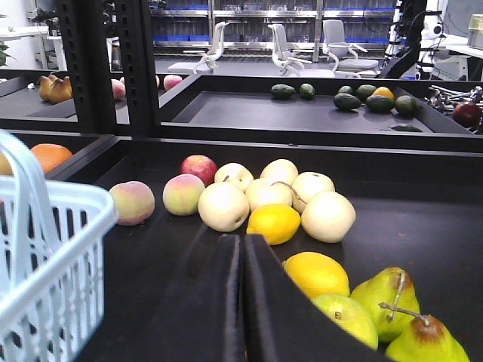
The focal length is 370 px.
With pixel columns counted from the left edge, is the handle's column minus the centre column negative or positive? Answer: negative
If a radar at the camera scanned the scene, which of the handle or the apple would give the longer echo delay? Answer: the apple
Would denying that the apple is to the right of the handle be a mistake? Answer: yes
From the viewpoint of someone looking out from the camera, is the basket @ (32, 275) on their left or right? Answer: left
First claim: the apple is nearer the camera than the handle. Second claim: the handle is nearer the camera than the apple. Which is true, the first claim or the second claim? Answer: the second claim
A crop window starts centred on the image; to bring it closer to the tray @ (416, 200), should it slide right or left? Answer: right
